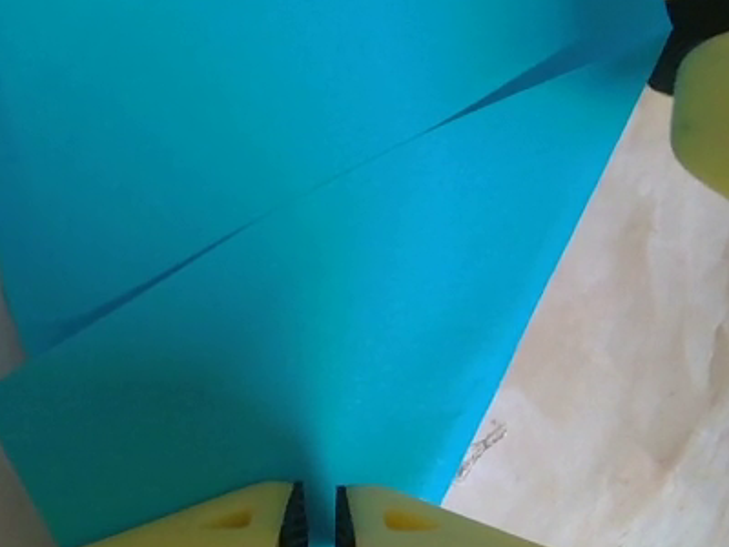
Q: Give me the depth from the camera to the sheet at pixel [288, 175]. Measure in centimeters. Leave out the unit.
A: 8.1
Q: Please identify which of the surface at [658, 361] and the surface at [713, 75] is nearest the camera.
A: surface at [713, 75]
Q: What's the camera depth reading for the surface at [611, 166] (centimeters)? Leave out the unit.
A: 11.8
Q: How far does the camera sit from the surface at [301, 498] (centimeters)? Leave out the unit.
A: 8.8
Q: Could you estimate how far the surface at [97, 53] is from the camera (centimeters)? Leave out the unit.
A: 6.4
